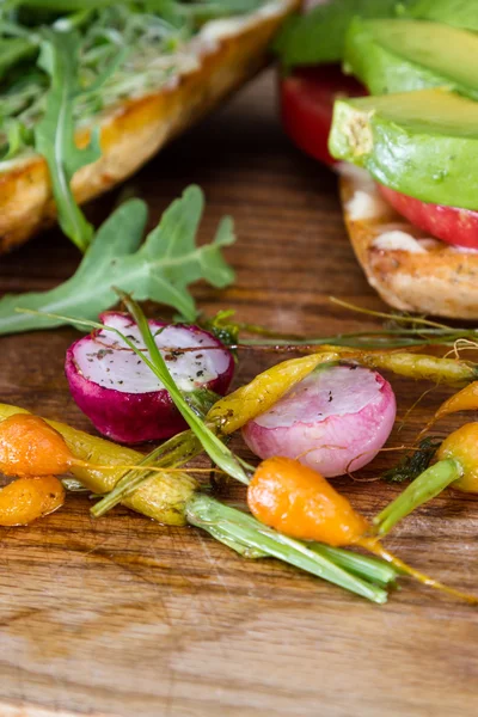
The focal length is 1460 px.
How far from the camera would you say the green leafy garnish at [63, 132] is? about 13.9 inches
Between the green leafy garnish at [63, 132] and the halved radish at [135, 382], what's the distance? about 3.3 inches
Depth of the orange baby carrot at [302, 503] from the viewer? about 10.2 inches
